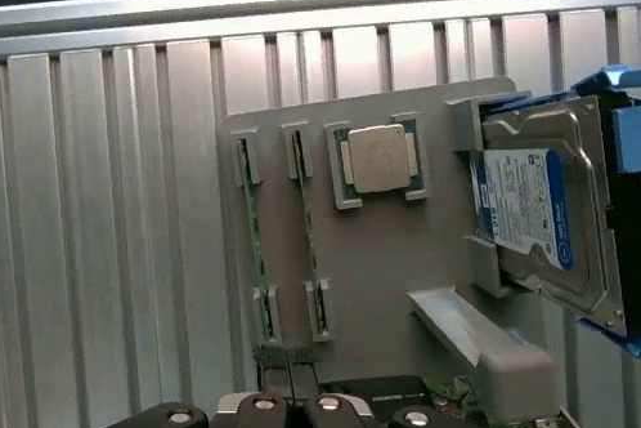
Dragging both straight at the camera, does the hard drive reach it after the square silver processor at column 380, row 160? No.
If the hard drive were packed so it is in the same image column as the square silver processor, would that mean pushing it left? Yes.
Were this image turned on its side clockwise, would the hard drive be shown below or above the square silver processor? Below.
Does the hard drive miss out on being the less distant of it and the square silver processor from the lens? No.
